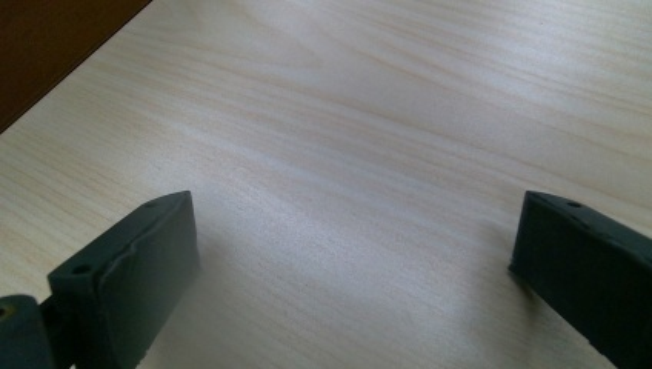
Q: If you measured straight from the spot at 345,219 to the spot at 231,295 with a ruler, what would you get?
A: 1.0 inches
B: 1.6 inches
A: B
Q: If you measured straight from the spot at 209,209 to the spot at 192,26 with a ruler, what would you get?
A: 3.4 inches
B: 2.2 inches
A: A
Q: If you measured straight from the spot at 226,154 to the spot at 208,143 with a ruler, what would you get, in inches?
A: 0.3 inches
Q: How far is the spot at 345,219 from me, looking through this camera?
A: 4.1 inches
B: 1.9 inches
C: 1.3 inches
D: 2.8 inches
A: A
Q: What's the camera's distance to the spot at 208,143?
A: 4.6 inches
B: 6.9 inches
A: A
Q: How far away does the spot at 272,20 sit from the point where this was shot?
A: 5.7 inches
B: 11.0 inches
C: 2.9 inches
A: A
